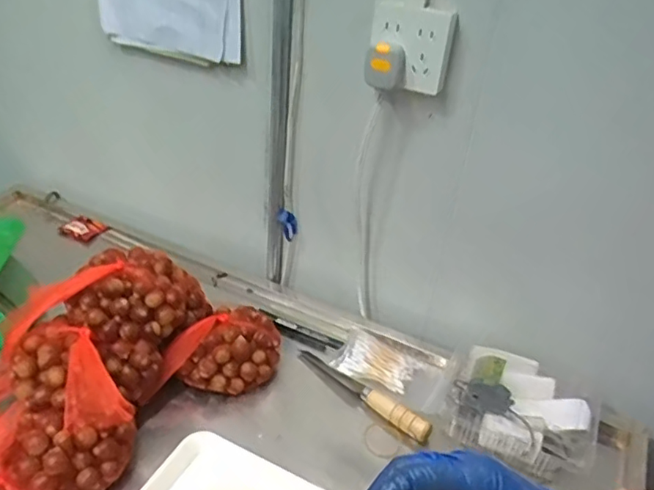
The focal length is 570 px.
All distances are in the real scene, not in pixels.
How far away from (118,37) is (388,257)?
47.7 centimetres

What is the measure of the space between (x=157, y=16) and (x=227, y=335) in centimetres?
41.6

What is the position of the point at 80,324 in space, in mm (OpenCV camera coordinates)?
(-275, 89, 635)

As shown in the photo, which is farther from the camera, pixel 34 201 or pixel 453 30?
pixel 34 201

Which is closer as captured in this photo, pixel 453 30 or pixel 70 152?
pixel 453 30

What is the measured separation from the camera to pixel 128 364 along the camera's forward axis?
63.4 centimetres

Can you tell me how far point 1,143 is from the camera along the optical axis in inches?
39.63

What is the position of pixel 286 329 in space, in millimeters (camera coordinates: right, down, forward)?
(-58, 120, 804)

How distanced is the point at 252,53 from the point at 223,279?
1.147ft

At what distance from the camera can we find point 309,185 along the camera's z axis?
78.1cm

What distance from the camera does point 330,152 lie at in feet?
2.396

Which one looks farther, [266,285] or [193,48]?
[266,285]

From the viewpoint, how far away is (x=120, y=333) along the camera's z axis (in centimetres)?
63.3

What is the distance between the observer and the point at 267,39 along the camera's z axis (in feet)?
2.233

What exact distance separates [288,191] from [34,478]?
45.3cm

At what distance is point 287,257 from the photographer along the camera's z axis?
2.794ft

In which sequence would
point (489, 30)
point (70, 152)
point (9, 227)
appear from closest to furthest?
point (489, 30)
point (9, 227)
point (70, 152)

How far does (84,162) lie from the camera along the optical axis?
97.8 cm

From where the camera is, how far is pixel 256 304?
0.874 m

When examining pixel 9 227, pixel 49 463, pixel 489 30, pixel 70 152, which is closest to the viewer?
pixel 49 463

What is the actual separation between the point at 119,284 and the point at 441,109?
1.339 feet

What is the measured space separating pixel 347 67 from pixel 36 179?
0.672 meters

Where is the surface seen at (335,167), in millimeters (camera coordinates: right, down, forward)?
(11, -101, 742)
